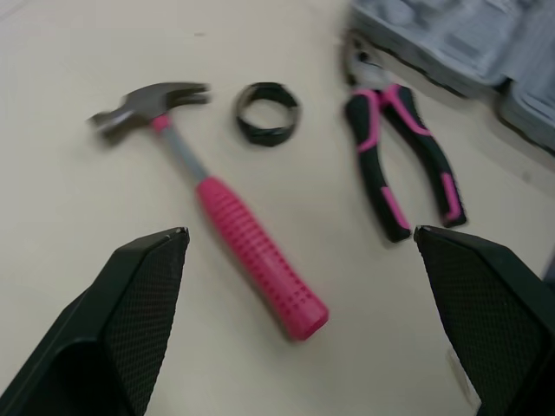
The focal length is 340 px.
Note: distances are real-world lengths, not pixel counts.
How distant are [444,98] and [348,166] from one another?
0.088 m

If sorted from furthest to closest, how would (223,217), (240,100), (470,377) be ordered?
1. (240,100)
2. (223,217)
3. (470,377)

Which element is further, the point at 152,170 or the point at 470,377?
the point at 152,170

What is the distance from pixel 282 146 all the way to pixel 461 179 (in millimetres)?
113

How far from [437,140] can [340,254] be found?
101 millimetres

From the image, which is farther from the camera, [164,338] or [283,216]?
[283,216]

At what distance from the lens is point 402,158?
21.3cm

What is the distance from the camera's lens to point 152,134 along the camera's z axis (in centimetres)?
21.3

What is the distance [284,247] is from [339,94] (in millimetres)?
112

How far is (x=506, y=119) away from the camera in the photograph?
22.3 centimetres

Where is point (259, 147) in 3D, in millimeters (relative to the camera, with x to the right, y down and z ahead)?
(-10, -38, 215)

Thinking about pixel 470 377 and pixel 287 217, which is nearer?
pixel 470 377

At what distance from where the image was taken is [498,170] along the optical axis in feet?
0.693

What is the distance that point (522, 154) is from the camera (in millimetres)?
215

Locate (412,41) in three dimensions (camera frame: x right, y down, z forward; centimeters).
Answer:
(9.3, -11.4, 22.9)

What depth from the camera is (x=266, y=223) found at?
7.74 inches

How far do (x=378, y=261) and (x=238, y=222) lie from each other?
0.081m

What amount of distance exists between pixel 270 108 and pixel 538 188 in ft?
0.580

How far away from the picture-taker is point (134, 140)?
211mm

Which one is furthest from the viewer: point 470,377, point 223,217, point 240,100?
point 240,100

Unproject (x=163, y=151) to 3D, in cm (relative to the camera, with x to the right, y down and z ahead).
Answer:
(-6.9, -3.5, 21.0)

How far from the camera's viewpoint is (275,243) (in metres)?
0.181

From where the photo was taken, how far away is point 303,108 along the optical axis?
226 millimetres
